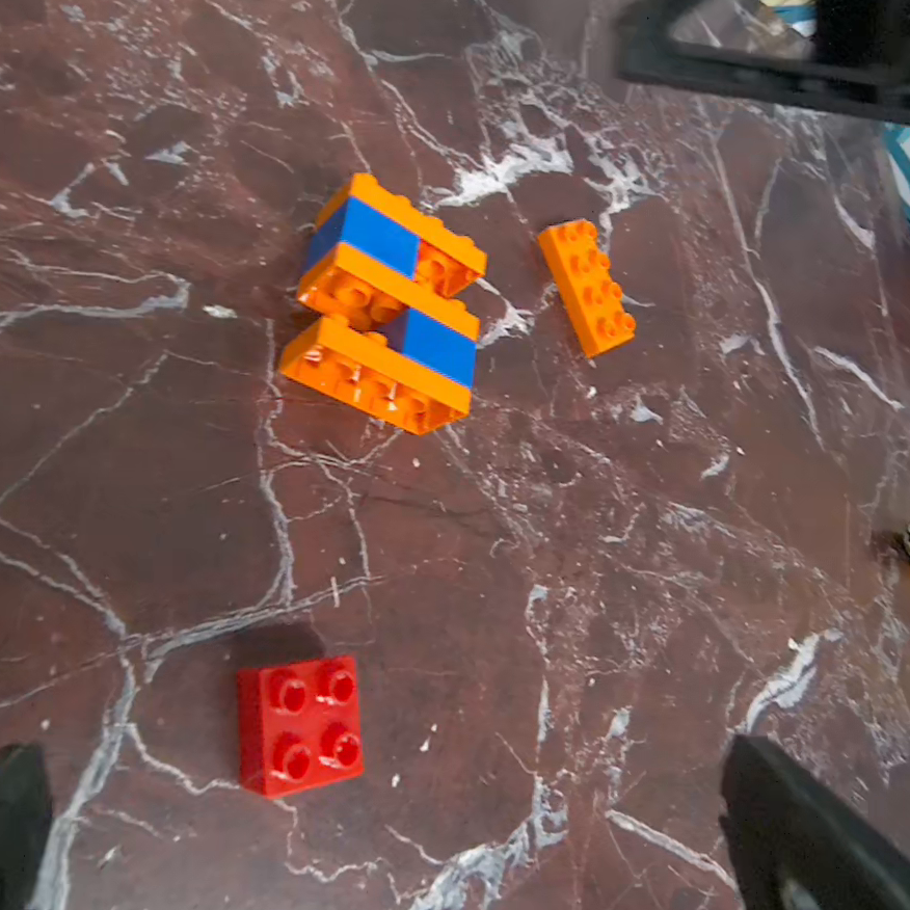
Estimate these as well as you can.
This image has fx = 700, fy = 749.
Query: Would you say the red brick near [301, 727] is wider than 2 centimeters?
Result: Yep
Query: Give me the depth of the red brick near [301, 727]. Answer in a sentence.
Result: In this image, the depth of the red brick near [301, 727] is roughly 0.202 meters.
